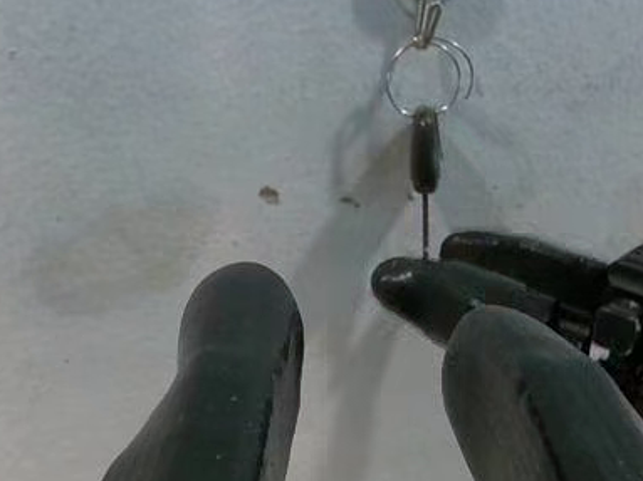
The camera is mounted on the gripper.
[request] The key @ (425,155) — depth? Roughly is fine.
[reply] approx. 28 centimetres
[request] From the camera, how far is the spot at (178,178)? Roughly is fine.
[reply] approx. 27 centimetres
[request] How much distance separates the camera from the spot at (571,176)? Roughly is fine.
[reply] approx. 30 centimetres
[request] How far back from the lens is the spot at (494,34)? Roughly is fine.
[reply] approx. 28 centimetres
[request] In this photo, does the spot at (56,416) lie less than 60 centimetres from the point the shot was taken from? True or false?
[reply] true
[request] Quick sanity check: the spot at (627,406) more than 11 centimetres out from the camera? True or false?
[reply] false
